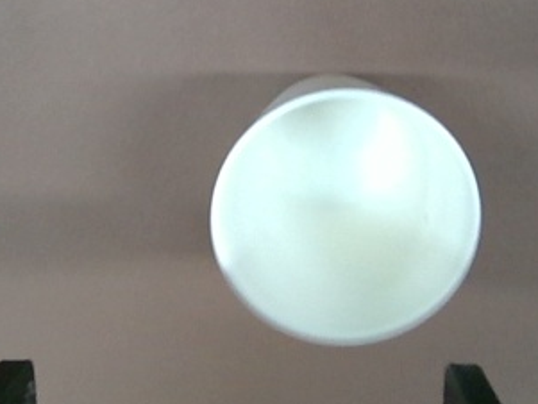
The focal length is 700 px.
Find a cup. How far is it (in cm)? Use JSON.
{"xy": [345, 193], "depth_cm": 27.7}
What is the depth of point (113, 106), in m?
0.28
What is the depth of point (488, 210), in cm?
28.7
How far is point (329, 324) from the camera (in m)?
0.20
